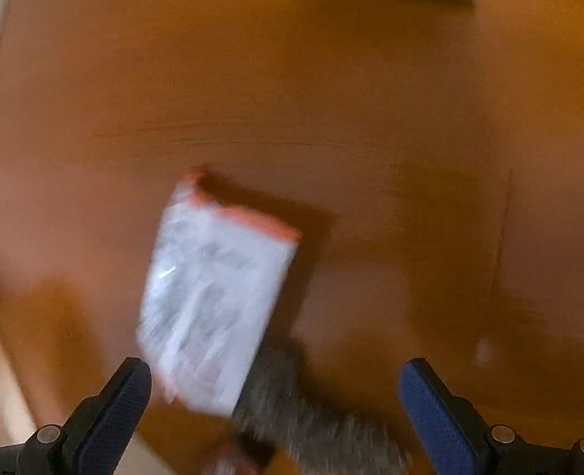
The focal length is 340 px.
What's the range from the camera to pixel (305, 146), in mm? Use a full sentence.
Pixel (305, 146) has a depth from the camera of 139 millimeters.
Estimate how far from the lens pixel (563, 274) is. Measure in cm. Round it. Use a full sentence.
Pixel (563, 274) has a depth from the camera of 10 centimeters.
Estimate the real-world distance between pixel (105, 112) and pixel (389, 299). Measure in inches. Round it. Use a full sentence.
A string stretched from pixel (105, 112) to pixel (389, 299) would measure 8 inches.
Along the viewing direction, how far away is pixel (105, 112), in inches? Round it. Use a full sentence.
The distance between the lens and pixel (105, 112) is 7 inches.
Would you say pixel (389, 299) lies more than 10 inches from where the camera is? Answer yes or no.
no
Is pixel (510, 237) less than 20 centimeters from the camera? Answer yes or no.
yes
